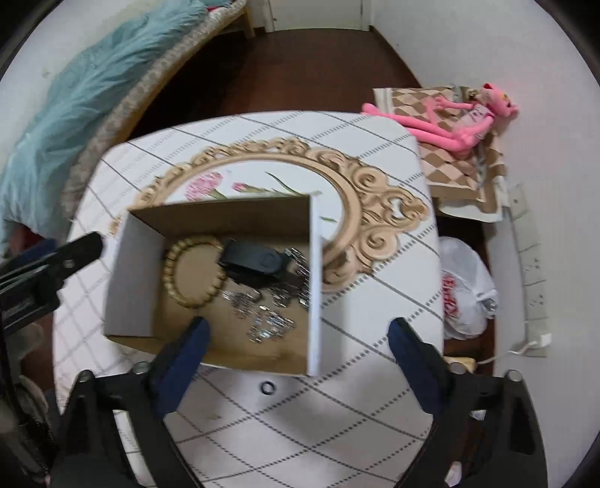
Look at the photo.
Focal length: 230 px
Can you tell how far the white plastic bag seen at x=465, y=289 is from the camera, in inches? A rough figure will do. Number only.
17
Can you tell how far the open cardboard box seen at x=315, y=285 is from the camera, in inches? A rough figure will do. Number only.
5
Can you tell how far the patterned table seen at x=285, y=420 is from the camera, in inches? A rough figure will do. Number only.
7
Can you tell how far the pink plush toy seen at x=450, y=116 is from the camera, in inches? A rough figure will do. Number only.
20
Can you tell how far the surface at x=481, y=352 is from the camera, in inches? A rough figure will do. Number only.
19
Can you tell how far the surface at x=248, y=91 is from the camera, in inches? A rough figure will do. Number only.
38
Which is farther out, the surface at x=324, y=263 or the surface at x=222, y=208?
surface at x=324, y=263
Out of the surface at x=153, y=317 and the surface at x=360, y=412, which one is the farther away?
surface at x=153, y=317
